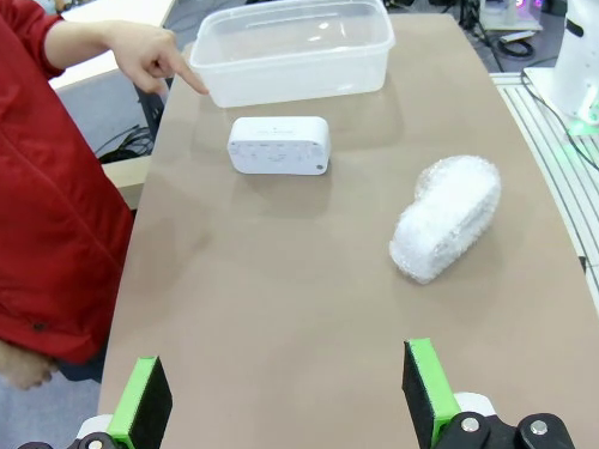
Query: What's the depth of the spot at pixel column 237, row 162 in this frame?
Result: 60.9 centimeters
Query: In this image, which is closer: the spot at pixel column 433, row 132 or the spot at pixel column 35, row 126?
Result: the spot at pixel column 35, row 126
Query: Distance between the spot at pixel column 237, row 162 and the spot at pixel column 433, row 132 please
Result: 29.7 centimeters
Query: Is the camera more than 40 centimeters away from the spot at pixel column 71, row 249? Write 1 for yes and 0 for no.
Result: 1
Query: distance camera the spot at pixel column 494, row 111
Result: 65.2 centimeters
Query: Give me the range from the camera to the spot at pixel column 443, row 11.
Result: 233.2 centimeters
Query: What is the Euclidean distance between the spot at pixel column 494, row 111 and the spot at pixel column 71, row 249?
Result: 68.7 centimeters
